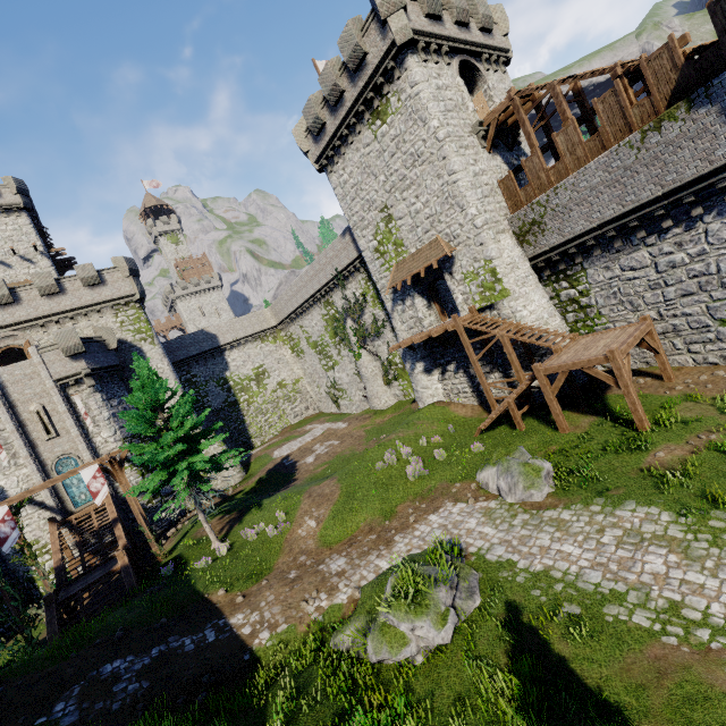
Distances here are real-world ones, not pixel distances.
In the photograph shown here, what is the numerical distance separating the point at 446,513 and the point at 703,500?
7.92 metres

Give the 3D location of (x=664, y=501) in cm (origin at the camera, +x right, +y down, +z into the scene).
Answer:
(826, 381, 996)

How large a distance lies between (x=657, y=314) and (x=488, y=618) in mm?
15029

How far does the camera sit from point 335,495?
62.8 ft

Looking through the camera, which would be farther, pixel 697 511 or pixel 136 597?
pixel 136 597

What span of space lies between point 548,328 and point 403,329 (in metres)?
10.6

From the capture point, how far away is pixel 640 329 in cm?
1452

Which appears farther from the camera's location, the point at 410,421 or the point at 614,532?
the point at 410,421

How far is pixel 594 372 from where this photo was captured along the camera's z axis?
13.9 meters

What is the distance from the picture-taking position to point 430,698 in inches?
308

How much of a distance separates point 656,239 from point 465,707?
1758cm

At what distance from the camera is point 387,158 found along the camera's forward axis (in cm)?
2209

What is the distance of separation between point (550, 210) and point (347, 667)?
20.2m

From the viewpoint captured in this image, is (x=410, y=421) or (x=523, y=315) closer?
(x=523, y=315)

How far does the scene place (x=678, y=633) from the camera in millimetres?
6969

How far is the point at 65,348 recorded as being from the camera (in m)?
26.6

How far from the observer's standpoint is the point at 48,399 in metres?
26.4

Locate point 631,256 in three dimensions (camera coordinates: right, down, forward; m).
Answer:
(11.98, -4.73, 16.20)

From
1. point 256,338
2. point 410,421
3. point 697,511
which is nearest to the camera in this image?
point 697,511

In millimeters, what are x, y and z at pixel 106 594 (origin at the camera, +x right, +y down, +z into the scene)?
(-11944, 10784, 16875)

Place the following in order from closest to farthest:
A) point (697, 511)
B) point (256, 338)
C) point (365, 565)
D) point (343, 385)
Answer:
1. point (697, 511)
2. point (365, 565)
3. point (343, 385)
4. point (256, 338)

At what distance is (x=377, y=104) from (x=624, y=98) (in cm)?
1248

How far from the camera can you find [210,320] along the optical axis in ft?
259
